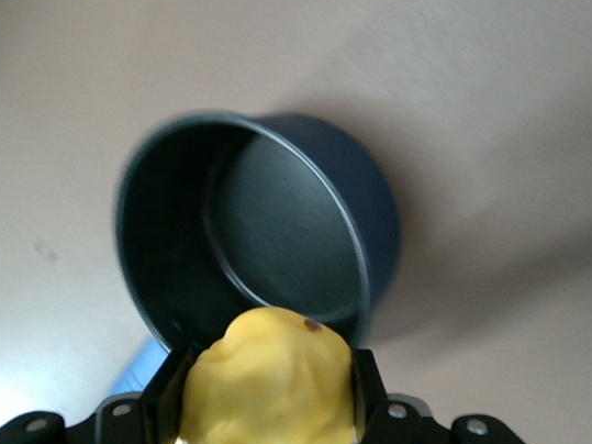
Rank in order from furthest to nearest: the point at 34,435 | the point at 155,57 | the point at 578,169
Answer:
the point at 155,57 → the point at 578,169 → the point at 34,435

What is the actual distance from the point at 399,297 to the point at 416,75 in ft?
0.464

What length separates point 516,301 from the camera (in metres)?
0.249

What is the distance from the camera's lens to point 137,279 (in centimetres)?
28.0

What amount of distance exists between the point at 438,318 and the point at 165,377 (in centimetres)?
19.4

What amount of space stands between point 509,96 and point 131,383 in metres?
0.415

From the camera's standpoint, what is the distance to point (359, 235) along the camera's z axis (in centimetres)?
20.3

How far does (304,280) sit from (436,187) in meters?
0.116

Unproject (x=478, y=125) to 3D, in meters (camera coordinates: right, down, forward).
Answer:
(0.102, -0.054, 0.234)

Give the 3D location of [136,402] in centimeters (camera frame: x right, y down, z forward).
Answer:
(-4.5, 5.1, 12.0)

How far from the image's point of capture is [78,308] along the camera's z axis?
44.9 centimetres

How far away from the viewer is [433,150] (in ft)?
0.816

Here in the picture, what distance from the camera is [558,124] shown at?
0.215 metres

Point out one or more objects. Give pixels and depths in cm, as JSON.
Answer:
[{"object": "potato", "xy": [266, 395], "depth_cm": 12.6}]

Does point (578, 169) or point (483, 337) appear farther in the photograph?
point (483, 337)

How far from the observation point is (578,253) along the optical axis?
0.743 feet

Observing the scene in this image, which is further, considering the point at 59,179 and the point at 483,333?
the point at 59,179

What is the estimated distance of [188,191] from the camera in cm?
30.9
